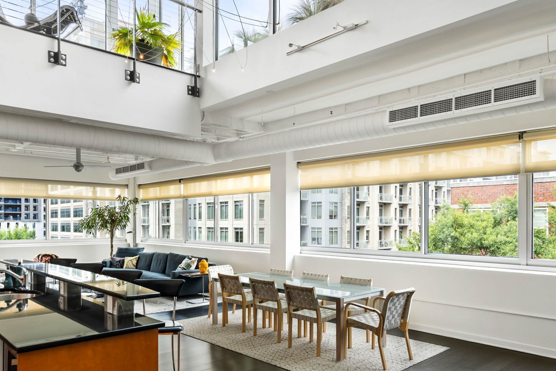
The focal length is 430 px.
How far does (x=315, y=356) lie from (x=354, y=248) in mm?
2951

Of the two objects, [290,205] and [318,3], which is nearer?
[318,3]

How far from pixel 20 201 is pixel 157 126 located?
7.03 meters

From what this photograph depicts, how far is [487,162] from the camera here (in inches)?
231

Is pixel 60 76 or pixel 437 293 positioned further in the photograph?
pixel 437 293

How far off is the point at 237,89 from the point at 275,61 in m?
0.72

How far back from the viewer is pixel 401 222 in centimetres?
707

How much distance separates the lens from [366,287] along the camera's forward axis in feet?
17.8

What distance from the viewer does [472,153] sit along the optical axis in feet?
19.7

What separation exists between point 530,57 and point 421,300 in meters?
3.40

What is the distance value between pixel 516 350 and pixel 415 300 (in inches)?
55.4

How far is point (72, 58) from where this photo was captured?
4891 millimetres

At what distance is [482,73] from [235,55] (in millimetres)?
2829

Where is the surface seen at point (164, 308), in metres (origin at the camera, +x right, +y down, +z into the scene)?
(-2.08, 2.25, 7.54)

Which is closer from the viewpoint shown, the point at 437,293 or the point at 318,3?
the point at 318,3

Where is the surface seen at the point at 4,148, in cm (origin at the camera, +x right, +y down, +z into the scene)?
(-617, -82, 942)

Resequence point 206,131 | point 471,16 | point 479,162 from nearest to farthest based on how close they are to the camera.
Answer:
point 471,16, point 479,162, point 206,131

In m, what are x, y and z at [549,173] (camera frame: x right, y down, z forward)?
(3.35, -0.12, 5.57)

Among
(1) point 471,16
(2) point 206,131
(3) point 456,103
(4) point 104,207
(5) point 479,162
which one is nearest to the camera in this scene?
(1) point 471,16

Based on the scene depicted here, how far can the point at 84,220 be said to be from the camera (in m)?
11.1

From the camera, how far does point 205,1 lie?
20.5 ft

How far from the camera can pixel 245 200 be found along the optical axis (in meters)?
9.54

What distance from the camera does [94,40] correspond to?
5367 millimetres
